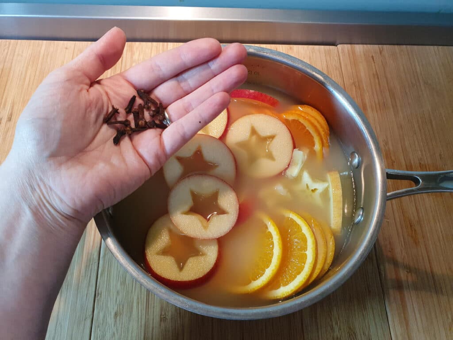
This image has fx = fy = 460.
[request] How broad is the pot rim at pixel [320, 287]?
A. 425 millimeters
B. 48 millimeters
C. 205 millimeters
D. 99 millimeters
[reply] C
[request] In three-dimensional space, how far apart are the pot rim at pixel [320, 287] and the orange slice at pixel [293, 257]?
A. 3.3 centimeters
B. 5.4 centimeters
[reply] B
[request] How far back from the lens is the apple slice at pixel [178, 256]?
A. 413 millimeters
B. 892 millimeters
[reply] A
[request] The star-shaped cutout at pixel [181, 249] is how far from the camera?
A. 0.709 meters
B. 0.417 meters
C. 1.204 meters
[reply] B
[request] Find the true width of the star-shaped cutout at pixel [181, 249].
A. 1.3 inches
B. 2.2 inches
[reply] A
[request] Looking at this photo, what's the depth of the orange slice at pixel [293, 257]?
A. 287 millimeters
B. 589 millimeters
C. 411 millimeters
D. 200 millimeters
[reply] C
